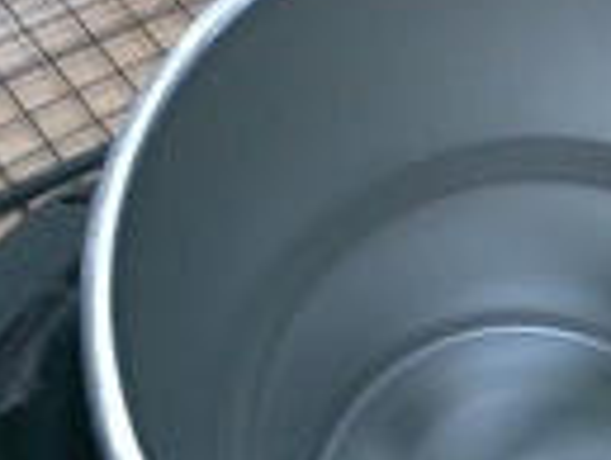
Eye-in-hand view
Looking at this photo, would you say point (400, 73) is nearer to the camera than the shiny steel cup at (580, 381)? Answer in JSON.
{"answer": true}

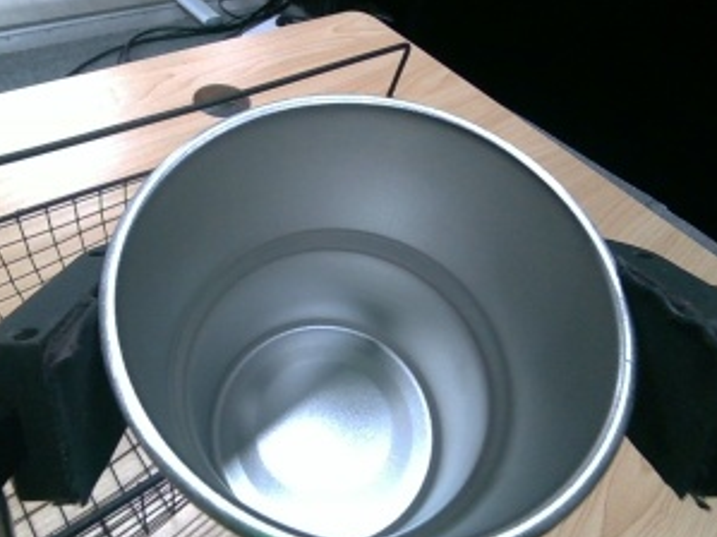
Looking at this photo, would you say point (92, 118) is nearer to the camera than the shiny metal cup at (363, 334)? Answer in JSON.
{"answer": false}

